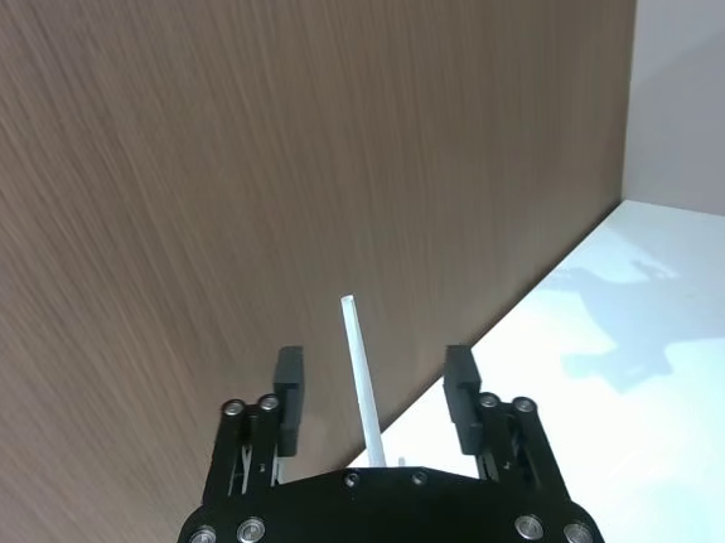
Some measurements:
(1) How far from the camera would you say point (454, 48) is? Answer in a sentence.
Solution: Relative to the camera, point (454, 48) sits at a depth of 35.5 centimeters.
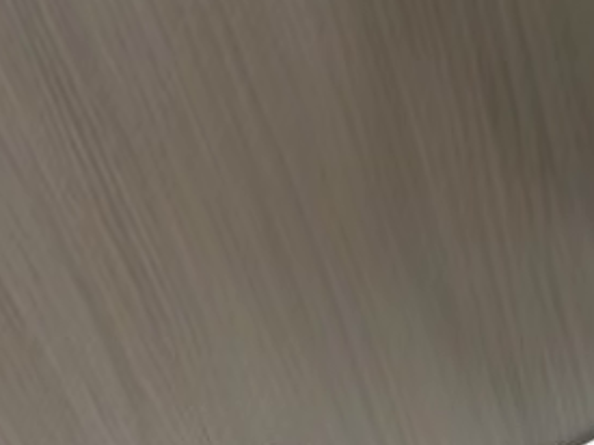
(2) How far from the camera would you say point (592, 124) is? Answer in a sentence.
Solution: Relative to the camera, point (592, 124) sits at a depth of 39.1 centimeters.
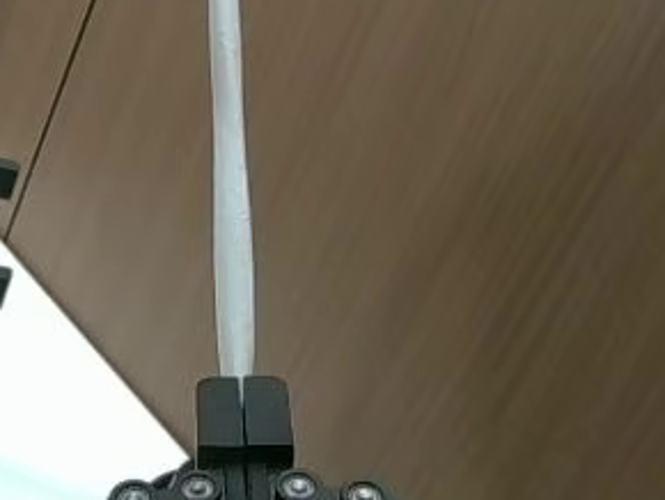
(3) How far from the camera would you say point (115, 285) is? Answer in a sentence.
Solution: Relative to the camera, point (115, 285) sits at a depth of 66.6 centimeters.
